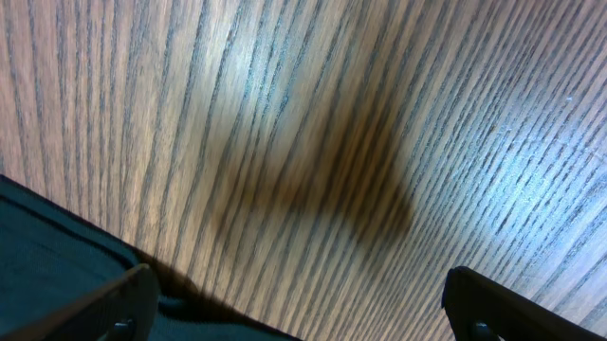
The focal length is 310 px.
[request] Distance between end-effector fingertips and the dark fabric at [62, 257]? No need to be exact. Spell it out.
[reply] Thirteen centimetres.
